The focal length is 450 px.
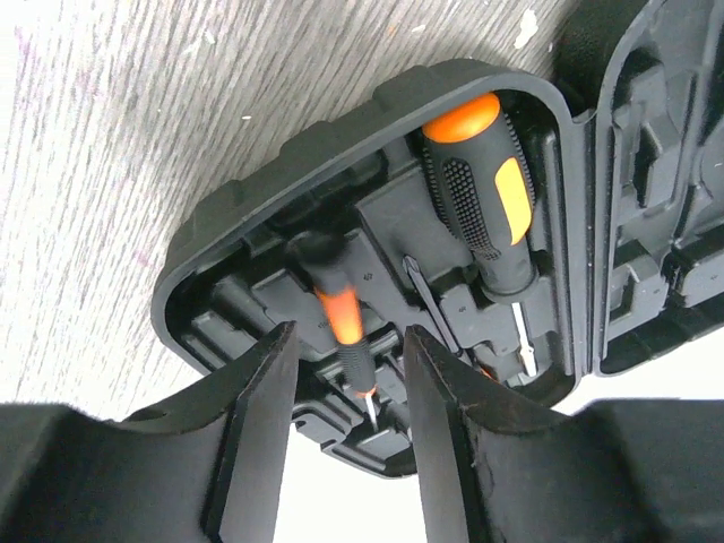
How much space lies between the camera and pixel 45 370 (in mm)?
180

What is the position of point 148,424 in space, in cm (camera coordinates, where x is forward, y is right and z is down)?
(6.6, -3.1, 2.2)

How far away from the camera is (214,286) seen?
0.498 ft

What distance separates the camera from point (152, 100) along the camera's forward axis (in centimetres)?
12.1

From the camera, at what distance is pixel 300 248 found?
145 millimetres

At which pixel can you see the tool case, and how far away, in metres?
[215,243], 0.118 metres

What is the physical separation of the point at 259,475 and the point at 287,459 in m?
0.23

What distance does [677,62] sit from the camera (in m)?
0.15

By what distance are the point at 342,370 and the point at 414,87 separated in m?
0.13

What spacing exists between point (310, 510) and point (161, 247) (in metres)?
0.33

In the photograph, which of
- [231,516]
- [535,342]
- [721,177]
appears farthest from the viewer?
[535,342]

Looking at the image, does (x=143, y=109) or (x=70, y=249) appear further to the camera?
(x=70, y=249)

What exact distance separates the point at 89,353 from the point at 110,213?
2.87 inches

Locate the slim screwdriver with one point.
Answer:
(339, 311)

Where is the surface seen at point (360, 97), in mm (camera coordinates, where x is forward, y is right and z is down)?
(139, 1, -56)

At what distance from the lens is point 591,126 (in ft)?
0.44

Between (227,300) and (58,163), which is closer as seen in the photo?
(58,163)

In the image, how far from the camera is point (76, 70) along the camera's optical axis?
0.364ft

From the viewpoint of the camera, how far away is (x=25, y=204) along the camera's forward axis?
130 mm
